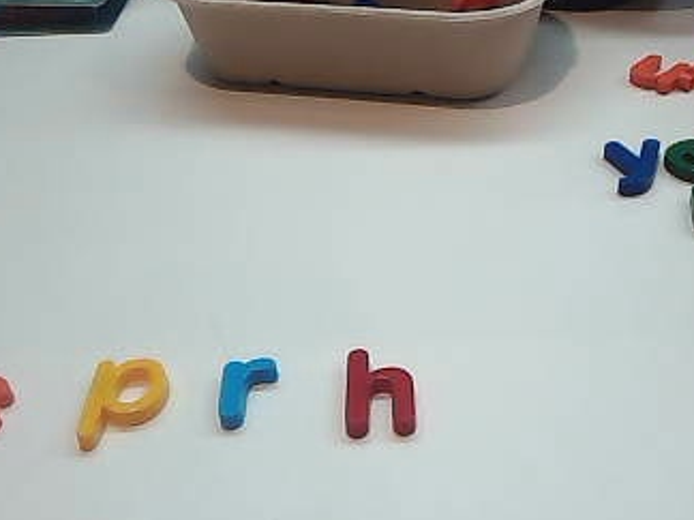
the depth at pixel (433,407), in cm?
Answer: It's 28.9 cm away.
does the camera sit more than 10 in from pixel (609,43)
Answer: Yes
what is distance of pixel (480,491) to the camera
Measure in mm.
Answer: The camera is 264 mm from pixel (480,491).
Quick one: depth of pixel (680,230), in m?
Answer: The camera is 0.348 m from pixel (680,230).
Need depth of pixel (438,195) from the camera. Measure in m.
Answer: Estimated at 0.380 m.
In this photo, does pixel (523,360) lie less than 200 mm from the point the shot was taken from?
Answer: No
